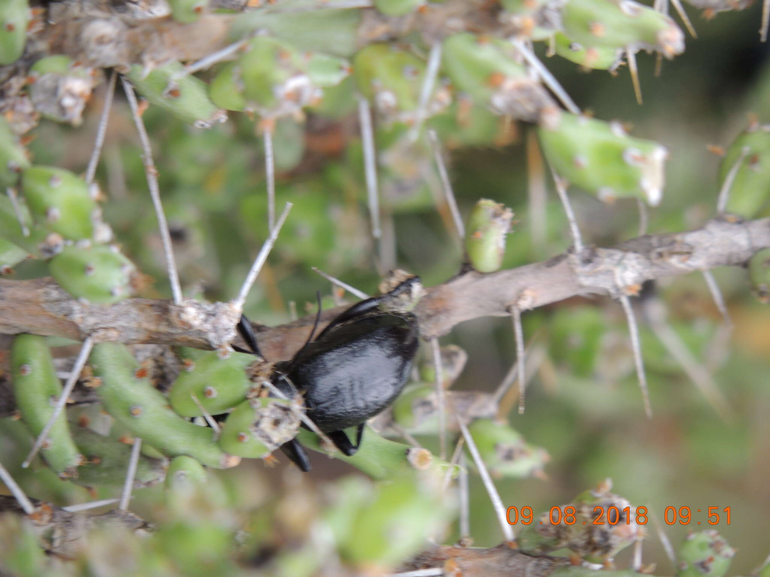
how long the green cactus pad near x=149, y=408 in real life
Round it. Answer in a sentence.
A ruler laid along the green cactus pad near x=149, y=408 would read about 1 inch.
How far back from the lens is the green cactus pad near x=149, y=408? Round it. Answer in a sentence.
The green cactus pad near x=149, y=408 lies at roughly 5 inches from the camera.
